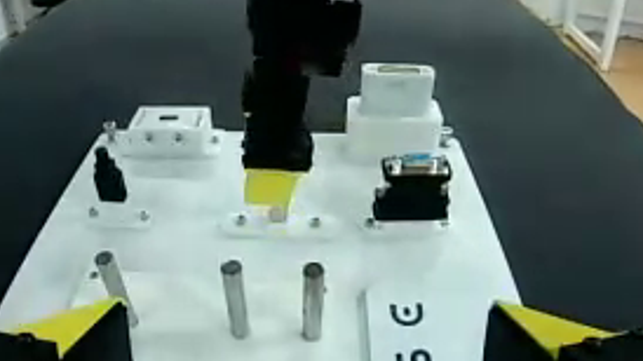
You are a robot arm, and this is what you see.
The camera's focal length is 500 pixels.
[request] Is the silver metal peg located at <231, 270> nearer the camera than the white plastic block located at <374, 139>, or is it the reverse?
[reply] The silver metal peg.
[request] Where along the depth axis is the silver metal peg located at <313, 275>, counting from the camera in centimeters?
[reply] Approx. 17.2 cm.
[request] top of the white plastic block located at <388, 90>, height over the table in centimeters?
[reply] Approx. 6.1 cm.
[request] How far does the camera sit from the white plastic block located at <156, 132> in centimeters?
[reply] Approx. 30.8 cm.
